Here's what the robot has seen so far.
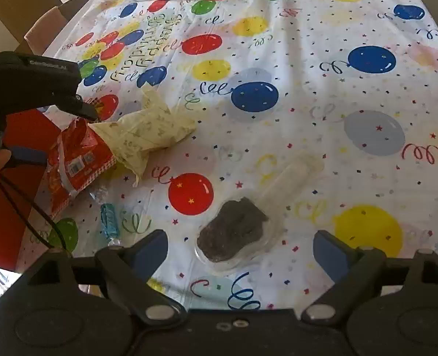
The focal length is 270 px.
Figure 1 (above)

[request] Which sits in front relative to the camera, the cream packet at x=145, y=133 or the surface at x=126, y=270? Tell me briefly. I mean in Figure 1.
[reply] The surface at x=126, y=270 is closer.
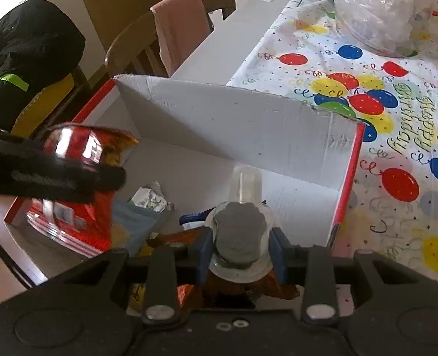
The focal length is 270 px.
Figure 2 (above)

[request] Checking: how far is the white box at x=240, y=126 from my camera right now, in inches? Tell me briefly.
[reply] 10.0 inches from the camera.
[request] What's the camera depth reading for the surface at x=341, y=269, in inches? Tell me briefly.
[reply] Somewhere near 3.2 inches.
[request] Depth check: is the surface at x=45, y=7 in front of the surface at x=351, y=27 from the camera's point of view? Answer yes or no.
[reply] No
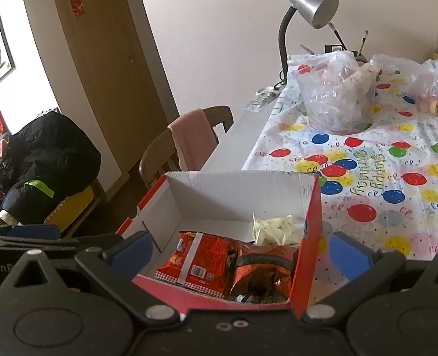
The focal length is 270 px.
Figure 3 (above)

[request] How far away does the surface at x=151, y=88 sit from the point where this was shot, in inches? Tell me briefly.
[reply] It's about 101.4 inches away.
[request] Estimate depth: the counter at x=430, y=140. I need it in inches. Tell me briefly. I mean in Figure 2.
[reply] The depth is 10.6 inches.
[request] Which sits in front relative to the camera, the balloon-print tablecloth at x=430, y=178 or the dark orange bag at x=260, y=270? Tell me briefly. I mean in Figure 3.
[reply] The dark orange bag is closest.
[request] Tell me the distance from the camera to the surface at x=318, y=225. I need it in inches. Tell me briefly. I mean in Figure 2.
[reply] Approximately 9.7 inches.
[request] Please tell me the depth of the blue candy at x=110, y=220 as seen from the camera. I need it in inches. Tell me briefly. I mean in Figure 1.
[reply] Depth: 8.6 inches.
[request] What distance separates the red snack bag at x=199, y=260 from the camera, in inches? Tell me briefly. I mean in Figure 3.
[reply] 14.0 inches or so.
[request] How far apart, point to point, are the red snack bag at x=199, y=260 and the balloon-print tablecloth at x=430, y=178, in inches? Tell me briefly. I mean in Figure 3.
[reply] Around 16.9 inches, point to point.
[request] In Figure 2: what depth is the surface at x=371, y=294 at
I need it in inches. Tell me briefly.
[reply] Looks like 2.3 inches.
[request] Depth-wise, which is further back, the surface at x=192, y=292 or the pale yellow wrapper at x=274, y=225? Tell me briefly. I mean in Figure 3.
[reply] The pale yellow wrapper at x=274, y=225.
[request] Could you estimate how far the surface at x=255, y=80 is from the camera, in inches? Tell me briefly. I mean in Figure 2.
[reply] The surface at x=255, y=80 sits about 14.9 inches away.
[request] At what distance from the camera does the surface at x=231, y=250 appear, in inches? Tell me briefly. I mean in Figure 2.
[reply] About 4.8 inches.
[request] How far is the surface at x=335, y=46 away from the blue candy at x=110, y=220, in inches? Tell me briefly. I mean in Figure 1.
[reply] Roughly 10.4 inches in a straight line.
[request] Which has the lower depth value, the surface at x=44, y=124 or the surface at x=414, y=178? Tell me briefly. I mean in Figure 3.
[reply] The surface at x=414, y=178 is closest.
